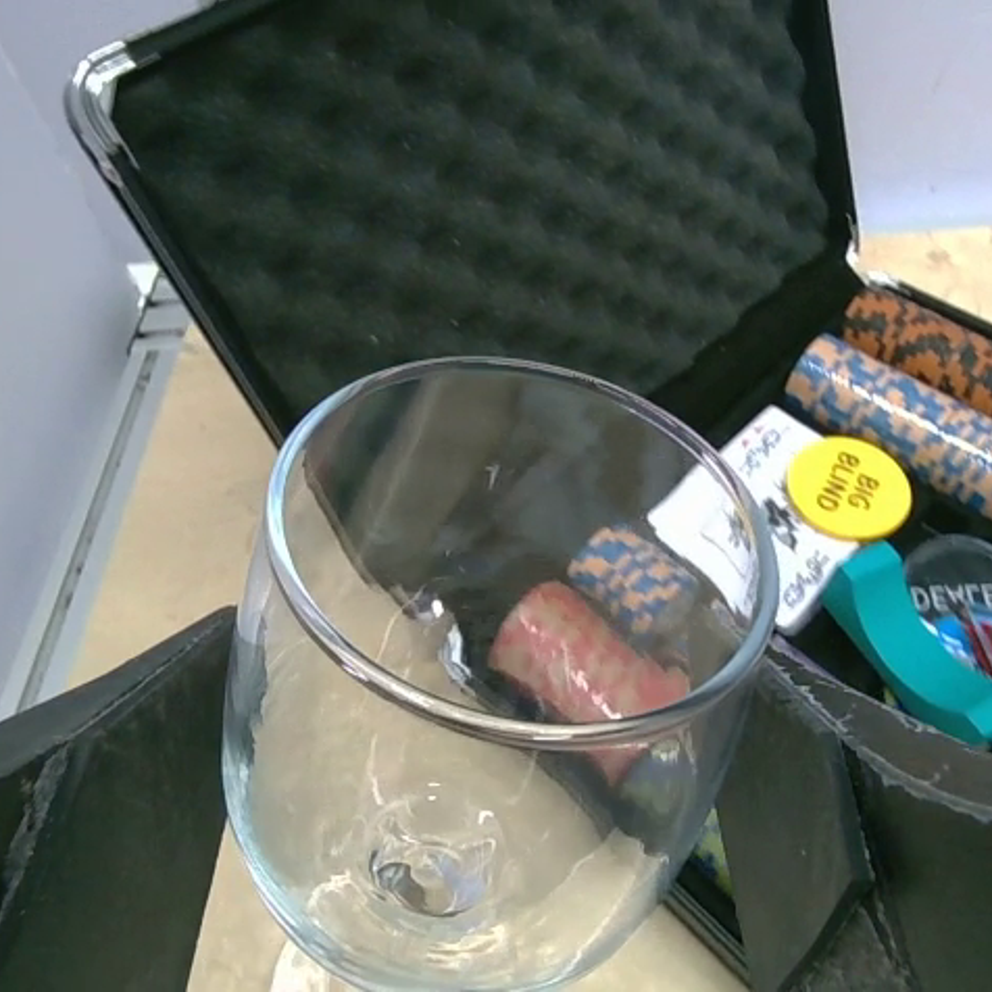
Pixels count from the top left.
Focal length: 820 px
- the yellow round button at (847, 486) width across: 5.0cm
